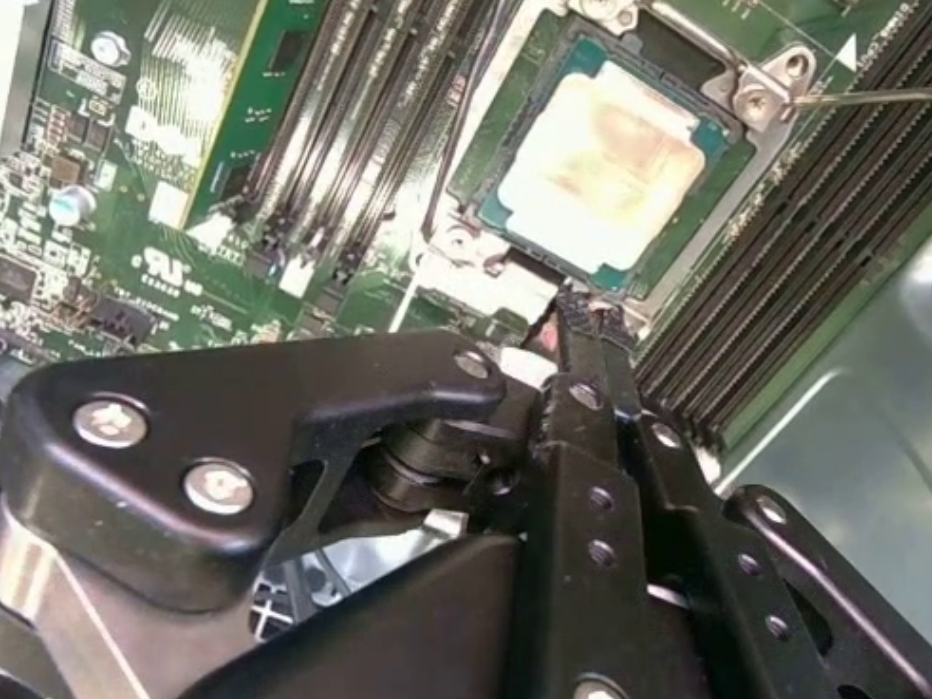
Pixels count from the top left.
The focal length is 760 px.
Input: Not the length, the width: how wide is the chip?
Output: Approx. 44 millimetres.
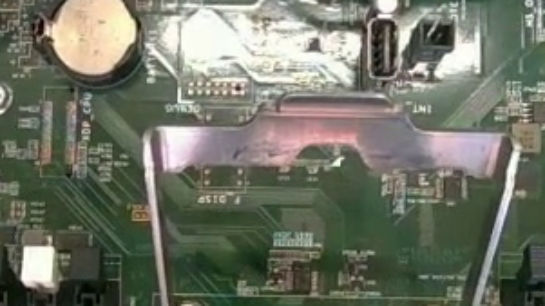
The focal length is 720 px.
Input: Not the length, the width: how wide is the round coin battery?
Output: Approx. 23 millimetres.
